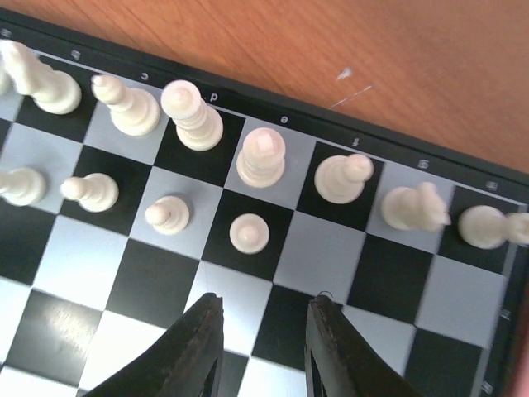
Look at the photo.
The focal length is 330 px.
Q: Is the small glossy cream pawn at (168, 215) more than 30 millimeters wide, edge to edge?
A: no
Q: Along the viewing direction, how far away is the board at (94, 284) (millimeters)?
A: ~133 millimeters
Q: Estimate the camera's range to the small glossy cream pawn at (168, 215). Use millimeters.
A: ~116 millimeters
